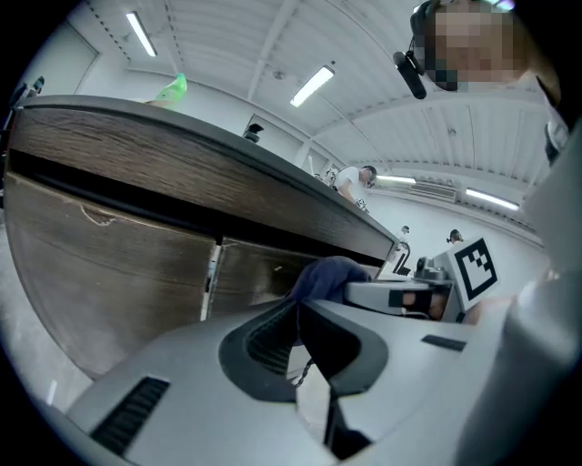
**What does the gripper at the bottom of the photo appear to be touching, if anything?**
It appears to be touching a dark blue, fabric-like item.

**What's the z-distance of the spot at pixel (363, 192) from the camera, in millimetres?**
Approx. 4956 mm.

**If I'm looking through this camera, how far away is the spot at pixel (377, 214), in millimetres?**
Approx. 4431 mm.

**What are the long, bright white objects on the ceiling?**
They are ceiling light fixtures.

**Say whether the cloth at (323, 276) is located less than 85 mm from the camera that shot this. Write 1 for yes and 0 for no.**
0

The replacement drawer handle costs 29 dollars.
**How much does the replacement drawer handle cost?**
The replacement drawer handle costs 29 dollars.

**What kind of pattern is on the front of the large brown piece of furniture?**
Wood grain

